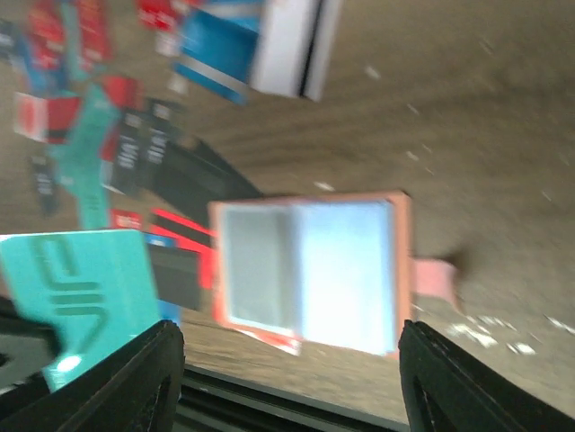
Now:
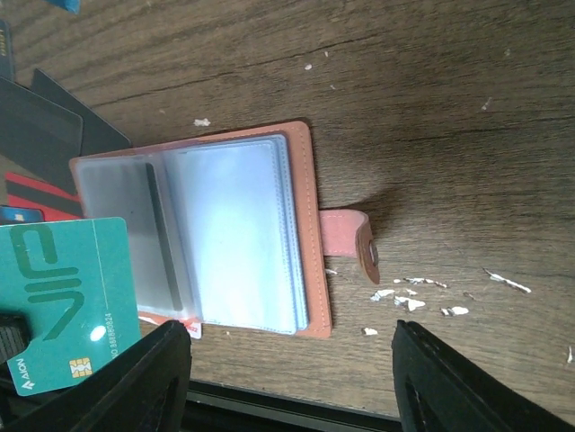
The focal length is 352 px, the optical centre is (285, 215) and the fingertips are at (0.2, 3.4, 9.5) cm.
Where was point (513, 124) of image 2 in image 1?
[570, 211]
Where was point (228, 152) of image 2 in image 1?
[343, 208]
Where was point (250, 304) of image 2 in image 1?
[349, 328]
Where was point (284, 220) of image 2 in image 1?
[385, 264]
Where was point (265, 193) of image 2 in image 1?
[370, 241]
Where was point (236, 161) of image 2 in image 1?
[349, 215]
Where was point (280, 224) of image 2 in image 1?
[382, 266]
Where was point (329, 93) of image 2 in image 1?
[426, 174]
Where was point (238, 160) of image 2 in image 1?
[351, 215]
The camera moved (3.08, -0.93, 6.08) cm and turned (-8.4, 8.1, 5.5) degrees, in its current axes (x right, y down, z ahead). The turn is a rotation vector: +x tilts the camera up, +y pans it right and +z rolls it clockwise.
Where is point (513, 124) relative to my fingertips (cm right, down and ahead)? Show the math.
Match in image 1: (570, 211)
Lens distortion: small, but the point shifts too little to triangulate reliably
Depth ≈ 12.4 cm
Right of the camera = (x − centre x) × depth ÷ focal length = (513 − 285) × 12.4 ÷ 352 = 8.0 cm
Down from the camera = (y − centre y) × depth ÷ focal length = (124 − 215) × 12.4 ÷ 352 = -3.2 cm
Offset = (right, down, depth) − fingertips = (8.0, -3.2, 12.4) − (0.2, 3.4, 9.5) = (7.8, -6.6, 2.9) cm
Between the fingers? no
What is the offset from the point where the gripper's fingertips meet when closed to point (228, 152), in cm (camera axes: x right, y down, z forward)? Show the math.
Match in image 1: (343, 208)
Lens distortion: small
Corrected for the turn = (343, 208) rotated by (8.4, -8.1, -5.5) degrees = (290, 153)
Parallax in x = 290 − 228 = 62 px
Pixels from centre = 290 − 285 = 5 px
Depth = (focal length × move right − pixels from centre × move ahead) ÷ parallax = (352 × 3.08 − 5 × 6.08) ÷ 62 = (1084.16 − 30.4) ÷ 62 = 1053.76 ÷ 62 = 17.0 cm
Right of the camera = (x − centre x) × depth ÷ focal length = (228 − 285) × 17.0 ÷ 352 = -2.8 cm
Down from the camera = (y − centre y) × depth ÷ focal length = (152 − 215) × 17.0 ÷ 352 = -3.0 cm
Offset = (right, down, depth) − fingertips = (-2.8, -3.0, 17.0) − (0.2, 3.4, 9.5) = (-3.0, -6.4, 7.5) cm
Between the fingers? no
